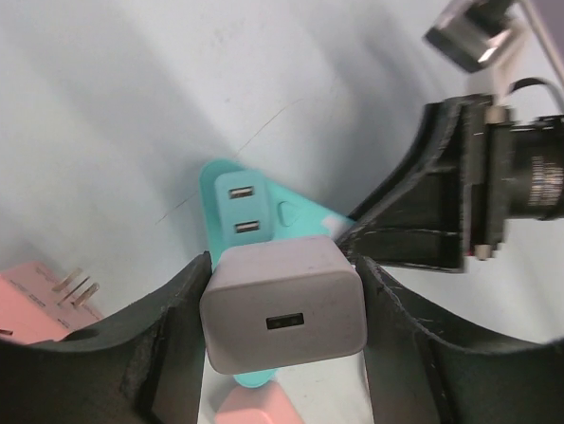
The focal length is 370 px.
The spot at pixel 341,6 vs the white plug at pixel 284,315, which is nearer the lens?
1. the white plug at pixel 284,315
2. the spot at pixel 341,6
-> 1. the white plug at pixel 284,315
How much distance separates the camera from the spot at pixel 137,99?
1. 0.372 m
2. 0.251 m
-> 2. 0.251 m
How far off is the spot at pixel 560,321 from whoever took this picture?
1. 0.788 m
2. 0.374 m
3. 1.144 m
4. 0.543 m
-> 2. 0.374 m
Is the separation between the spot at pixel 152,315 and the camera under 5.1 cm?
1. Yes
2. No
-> 2. No
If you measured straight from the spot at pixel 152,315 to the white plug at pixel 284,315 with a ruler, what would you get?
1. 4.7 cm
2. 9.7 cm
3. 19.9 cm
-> 1. 4.7 cm
